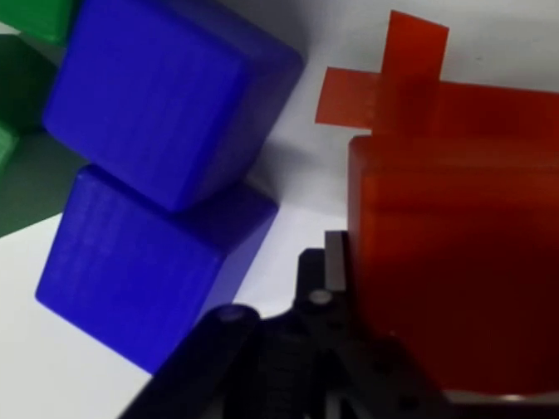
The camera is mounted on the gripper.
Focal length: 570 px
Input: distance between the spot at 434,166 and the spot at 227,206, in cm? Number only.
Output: 8.2
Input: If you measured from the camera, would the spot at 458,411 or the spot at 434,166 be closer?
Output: spot at 458,411
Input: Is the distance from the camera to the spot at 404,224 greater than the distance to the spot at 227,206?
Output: No.
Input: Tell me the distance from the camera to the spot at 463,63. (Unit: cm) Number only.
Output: 16.8
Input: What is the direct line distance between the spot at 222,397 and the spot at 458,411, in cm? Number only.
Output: 4.0
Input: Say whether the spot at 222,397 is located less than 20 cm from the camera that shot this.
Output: Yes.
